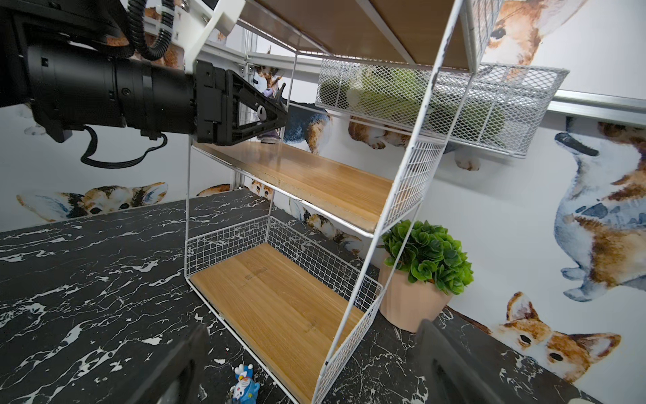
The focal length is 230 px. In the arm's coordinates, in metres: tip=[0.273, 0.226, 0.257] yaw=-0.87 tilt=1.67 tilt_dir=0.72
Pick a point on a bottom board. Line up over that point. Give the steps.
Bottom board: pixel (277, 305)
Spot straight below the gripper: below the image
Offset right in the image ≈ -0.023 m
Offset up in the image ≈ 0.247 m
Image right, in the arm's axes = (cos(yaw), sin(yaw)) = (cos(-0.87), sin(-0.87)) = (0.645, -0.764)
Image up, in the arm's axes = (-sin(yaw), cos(yaw)) = (0.764, 0.645)
Move = offset right × image right + offset up × image up = -0.023 × (0.645, -0.764) + 0.247 × (0.764, 0.645) = (0.174, 0.177) m
Goal = tip + move = (0.273, 0.226) + (0.174, 0.177) = (0.447, 0.403) m
Length of the move = √(0.174² + 0.177²) = 0.248 m
Lined up before moving (within 0.02 m)? 0.248 ≥ 0.02, so no
